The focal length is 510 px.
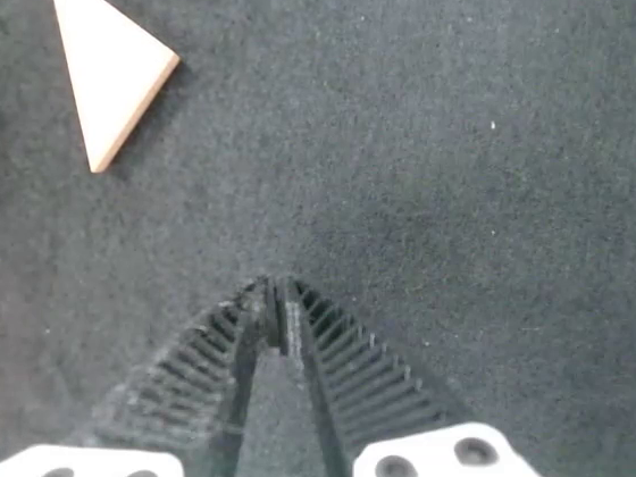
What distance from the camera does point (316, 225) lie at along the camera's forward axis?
13.5cm

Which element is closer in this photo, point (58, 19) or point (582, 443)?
point (58, 19)

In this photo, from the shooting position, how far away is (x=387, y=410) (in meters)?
0.09

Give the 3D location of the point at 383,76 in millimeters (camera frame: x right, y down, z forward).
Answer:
(16, -41, 128)

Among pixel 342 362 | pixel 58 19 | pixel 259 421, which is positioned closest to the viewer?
pixel 342 362

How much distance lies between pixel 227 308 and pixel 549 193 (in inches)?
3.44

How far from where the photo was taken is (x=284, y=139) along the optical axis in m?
0.13

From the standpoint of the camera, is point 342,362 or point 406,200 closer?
point 342,362

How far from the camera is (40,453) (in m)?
0.08

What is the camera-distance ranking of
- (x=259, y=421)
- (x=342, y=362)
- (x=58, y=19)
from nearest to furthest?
(x=342, y=362) → (x=58, y=19) → (x=259, y=421)

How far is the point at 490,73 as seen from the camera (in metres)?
0.13

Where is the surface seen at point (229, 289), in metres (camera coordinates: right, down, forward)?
(-0.023, 0.013, 0.137)

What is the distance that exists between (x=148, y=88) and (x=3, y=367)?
0.09 metres

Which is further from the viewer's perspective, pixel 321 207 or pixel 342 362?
pixel 321 207

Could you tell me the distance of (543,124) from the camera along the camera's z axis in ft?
0.43

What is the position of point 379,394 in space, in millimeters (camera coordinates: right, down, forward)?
(11, 27, 89)

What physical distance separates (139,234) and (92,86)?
38 millimetres

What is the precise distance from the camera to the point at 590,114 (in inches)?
5.19

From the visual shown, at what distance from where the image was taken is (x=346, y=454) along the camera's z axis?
0.257 ft

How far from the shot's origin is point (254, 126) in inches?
5.10

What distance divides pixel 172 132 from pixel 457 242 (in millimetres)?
79

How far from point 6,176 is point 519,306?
0.14 m
